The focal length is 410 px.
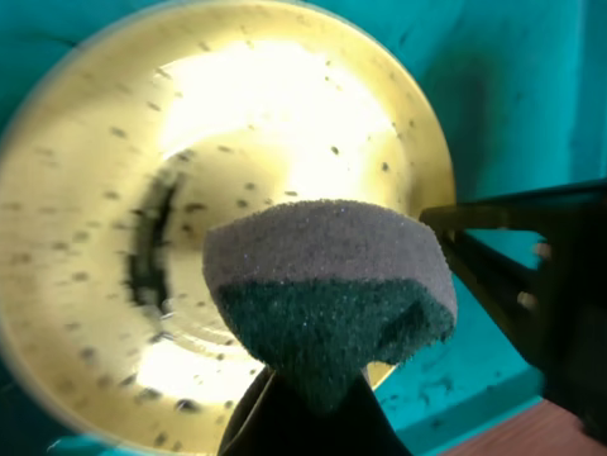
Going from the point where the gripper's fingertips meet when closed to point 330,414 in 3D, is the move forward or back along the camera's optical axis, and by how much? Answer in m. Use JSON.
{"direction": "back", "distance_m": 0.026}

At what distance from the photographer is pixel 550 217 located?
5.46 inches

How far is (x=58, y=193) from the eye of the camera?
0.146m

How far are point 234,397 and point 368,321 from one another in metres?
0.143

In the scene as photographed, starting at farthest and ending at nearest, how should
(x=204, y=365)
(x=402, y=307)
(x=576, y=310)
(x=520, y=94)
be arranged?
(x=520, y=94)
(x=204, y=365)
(x=576, y=310)
(x=402, y=307)

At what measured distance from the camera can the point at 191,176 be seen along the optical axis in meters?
0.162

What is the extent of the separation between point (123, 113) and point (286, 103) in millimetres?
62

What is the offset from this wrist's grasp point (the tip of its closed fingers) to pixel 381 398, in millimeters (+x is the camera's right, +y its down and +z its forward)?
(44, 66, 144)

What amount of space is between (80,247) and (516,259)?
235 millimetres

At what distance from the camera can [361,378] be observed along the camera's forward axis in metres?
0.076

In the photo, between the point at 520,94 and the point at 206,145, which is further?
the point at 520,94

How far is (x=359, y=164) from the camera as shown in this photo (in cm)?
18.9

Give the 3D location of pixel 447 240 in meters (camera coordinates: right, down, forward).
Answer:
(0.067, 0.006, 0.189)

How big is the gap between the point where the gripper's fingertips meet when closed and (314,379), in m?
0.025

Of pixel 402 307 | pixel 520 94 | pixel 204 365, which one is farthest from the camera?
pixel 520 94

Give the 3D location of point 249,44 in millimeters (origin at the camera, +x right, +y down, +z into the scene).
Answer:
(-20, -69, 156)

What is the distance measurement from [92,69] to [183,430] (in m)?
0.149

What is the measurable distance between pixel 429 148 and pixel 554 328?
0.098 metres

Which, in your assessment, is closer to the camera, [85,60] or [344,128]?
[85,60]

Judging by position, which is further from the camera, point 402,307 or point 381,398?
point 381,398

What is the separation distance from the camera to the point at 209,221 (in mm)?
168

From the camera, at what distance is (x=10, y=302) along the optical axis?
0.148m

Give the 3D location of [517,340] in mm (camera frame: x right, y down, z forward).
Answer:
(83, 43, 155)

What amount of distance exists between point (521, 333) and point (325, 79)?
12.8cm

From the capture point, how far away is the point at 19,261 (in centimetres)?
14.7

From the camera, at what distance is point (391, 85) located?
18.3 cm

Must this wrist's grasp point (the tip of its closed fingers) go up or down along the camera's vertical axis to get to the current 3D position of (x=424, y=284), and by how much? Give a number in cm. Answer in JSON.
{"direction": "up", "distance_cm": 2.4}
